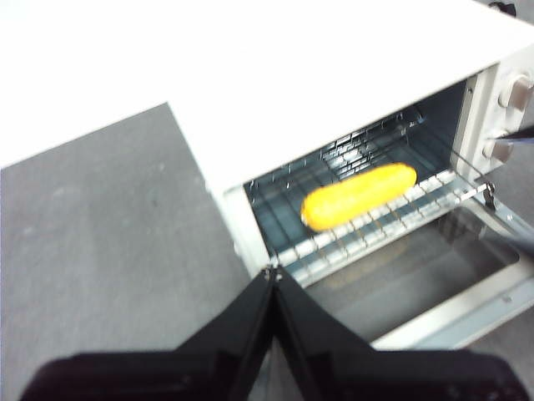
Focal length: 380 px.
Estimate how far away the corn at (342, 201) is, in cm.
42.4
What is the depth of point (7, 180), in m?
0.734
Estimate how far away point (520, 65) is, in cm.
37.1
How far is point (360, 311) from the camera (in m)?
0.436
